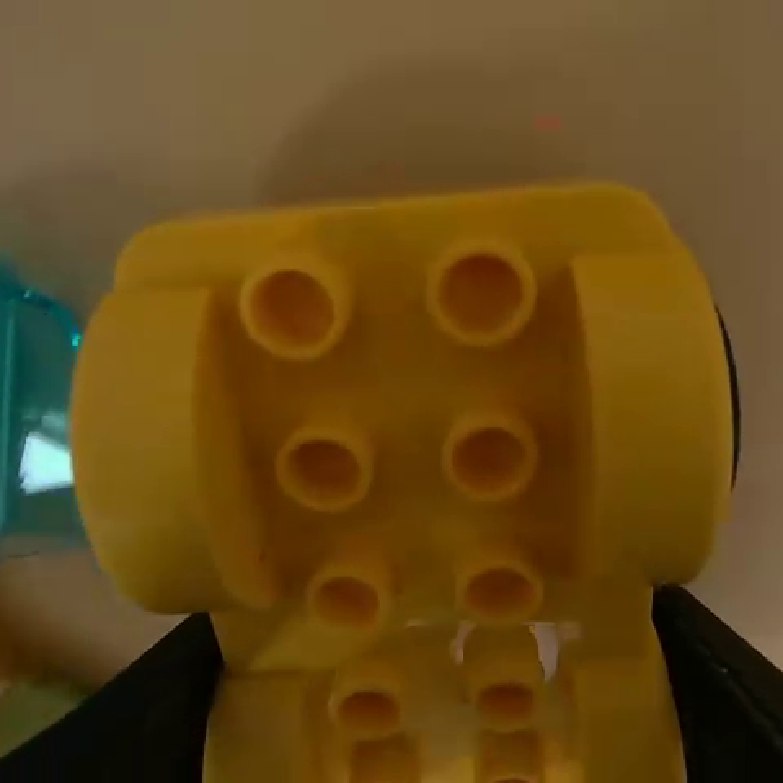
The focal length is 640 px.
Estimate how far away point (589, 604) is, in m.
0.064
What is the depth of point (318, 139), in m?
0.072
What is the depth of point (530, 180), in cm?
7.3
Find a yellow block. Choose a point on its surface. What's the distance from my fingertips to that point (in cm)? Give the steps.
Where the fingertips would meet: at (447, 628), depth ≈ 9.5 cm
Yellow block: at (406, 367), depth ≈ 5.8 cm
Ahead = object depth - fingertip depth = 5.8 - 9.5 = -3.7 cm
Right of the fingertips ≈ -0.4 cm
Down from the fingertips ≈ -3.7 cm
Straight-line distance = √(ahead² + right² + down²) = √((-3.7)² + (-0.4)² + (-3.7)²) = 5.2 cm
